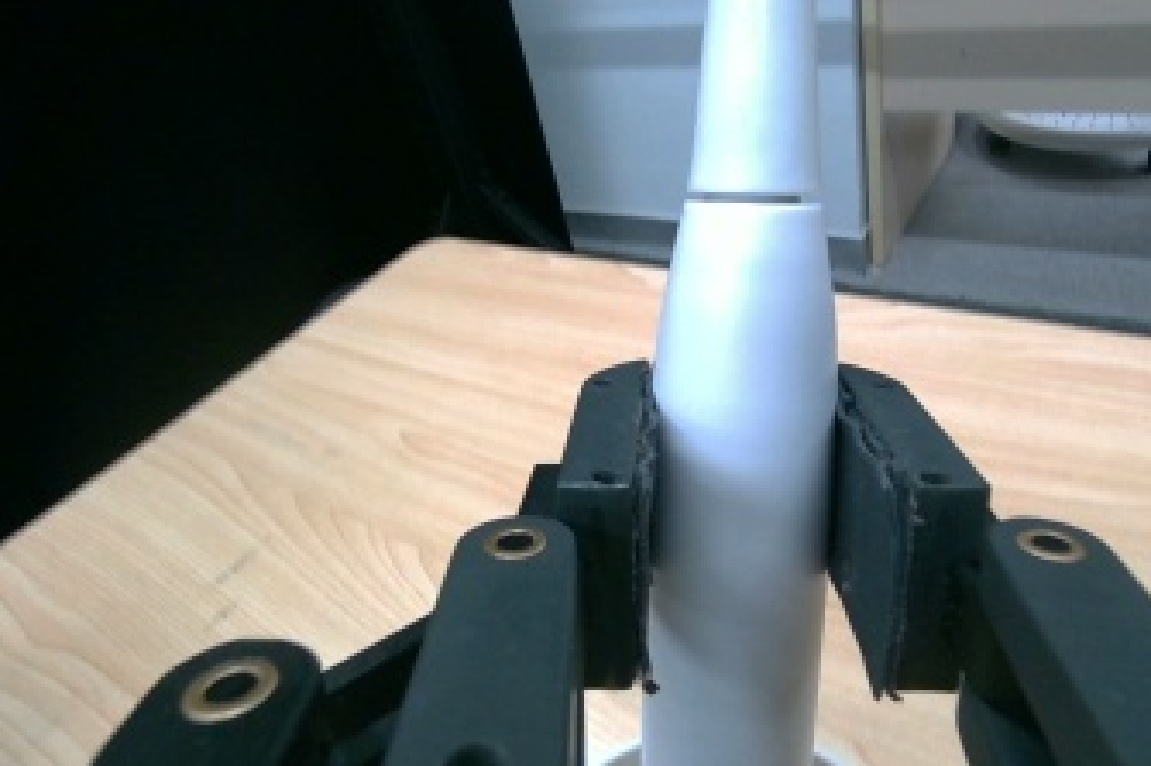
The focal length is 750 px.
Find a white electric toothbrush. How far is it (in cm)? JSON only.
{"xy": [747, 334], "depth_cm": 8.7}
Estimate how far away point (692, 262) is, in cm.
8.9
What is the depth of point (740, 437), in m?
0.088
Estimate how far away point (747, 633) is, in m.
0.094
